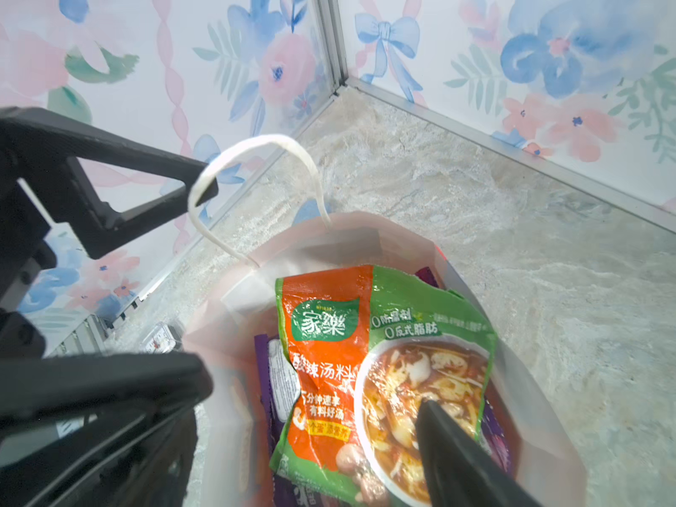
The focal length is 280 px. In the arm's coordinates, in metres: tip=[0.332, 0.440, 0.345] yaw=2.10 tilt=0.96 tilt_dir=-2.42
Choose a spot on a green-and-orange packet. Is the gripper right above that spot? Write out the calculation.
Green-and-orange packet: pixel (386, 344)
Where the gripper would land: (346, 411)
Error right in the image ≈ 0.030 m
Error up in the image ≈ 0.035 m
Image right, in the arm's axes = (cos(yaw), sin(yaw)) = (cos(2.10), sin(2.10)) = (-0.505, 0.863)
Image up, in the arm's axes = (-sin(yaw), cos(yaw)) = (-0.863, -0.505)
Move = error right × image right + error up × image up = 0.030 × (-0.505, 0.863) + 0.035 × (-0.863, -0.505) = (-0.045, 0.008) m
Goal = tip + move = (0.332, 0.440) + (-0.045, 0.008) = (0.287, 0.448) m
Length of the move = √((-0.045)² + 0.008²) = 0.046 m
Lined up (within 0.02 m)? 0.046 ≥ 0.02, so no
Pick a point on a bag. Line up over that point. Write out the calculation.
Bag: pixel (234, 319)
Where the gripper would land: (346, 411)
Error right in the image ≈ -0.089 m
Error up in the image ≈ 0.065 m
Image right, in the arm's axes = (cos(yaw), sin(yaw)) = (cos(2.10), sin(2.10)) = (-0.505, 0.863)
Image up, in the arm's axes = (-sin(yaw), cos(yaw)) = (-0.863, -0.505)
Move = error right × image right + error up × image up = -0.089 × (-0.505, 0.863) + 0.065 × (-0.863, -0.505) = (-0.011, -0.110) m
Goal = tip + move = (0.332, 0.440) + (-0.011, -0.110) = (0.321, 0.330) m
Length of the move = √((-0.011)² + (-0.110)²) = 0.111 m
Lined up to begin with (within 0.02 m)? 0.111 ≥ 0.02, so no
